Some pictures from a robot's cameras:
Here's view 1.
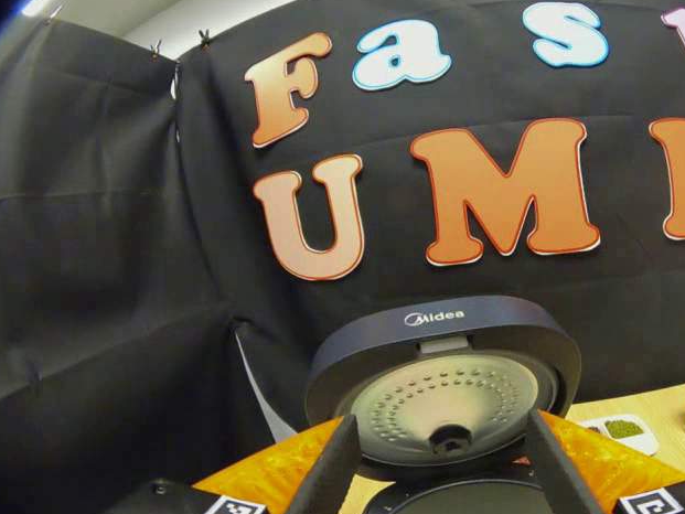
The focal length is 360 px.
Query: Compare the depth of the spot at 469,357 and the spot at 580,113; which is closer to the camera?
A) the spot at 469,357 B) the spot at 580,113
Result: A
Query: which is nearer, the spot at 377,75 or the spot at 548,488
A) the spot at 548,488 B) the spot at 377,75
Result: A
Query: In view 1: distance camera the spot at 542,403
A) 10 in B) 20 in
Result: A
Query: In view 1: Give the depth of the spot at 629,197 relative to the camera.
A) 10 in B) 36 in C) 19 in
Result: C
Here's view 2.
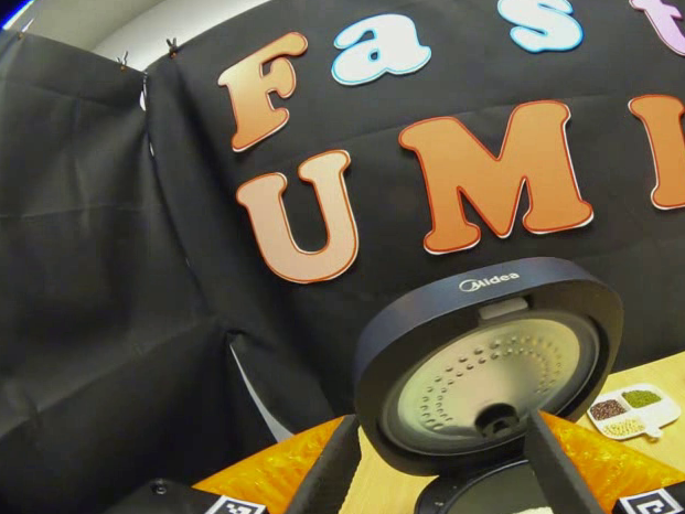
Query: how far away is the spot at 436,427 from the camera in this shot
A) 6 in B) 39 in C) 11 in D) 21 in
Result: C
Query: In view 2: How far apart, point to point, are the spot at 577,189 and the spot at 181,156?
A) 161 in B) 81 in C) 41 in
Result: C
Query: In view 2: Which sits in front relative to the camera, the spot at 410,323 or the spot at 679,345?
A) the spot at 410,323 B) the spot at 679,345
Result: A
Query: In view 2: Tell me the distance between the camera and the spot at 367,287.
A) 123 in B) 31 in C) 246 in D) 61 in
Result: B
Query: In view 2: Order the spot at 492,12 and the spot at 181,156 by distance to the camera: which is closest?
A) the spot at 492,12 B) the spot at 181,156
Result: A
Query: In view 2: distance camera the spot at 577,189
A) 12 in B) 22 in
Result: B
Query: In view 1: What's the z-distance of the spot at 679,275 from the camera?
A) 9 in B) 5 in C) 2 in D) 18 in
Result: D
